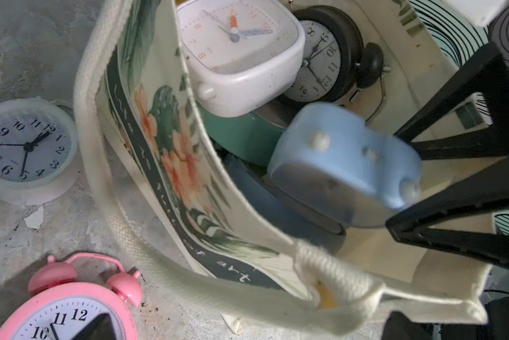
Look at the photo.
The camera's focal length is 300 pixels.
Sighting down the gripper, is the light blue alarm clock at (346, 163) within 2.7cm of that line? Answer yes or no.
No

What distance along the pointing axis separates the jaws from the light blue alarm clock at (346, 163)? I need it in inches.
Approximately 3.9in

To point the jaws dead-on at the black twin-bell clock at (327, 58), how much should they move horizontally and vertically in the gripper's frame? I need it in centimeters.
Right: 6.9cm, up: 3.6cm

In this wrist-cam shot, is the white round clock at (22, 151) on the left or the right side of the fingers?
Left

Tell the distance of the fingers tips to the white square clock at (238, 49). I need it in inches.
Approximately 6.9in

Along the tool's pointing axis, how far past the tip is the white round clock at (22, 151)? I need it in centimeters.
Approximately 18.0cm

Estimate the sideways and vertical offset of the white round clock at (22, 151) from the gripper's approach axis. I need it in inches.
Left: 8.1in, down: 1.4in

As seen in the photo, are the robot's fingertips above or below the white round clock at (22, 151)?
Below

